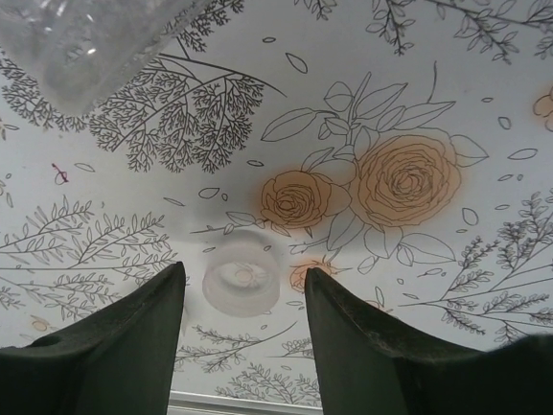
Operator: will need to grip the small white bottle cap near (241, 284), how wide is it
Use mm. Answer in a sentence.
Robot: The small white bottle cap near (241, 284) has a width of 34mm.
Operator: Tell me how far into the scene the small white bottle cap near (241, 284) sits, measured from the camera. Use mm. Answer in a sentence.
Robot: The small white bottle cap near (241, 284) lies at roughly 173mm from the camera.
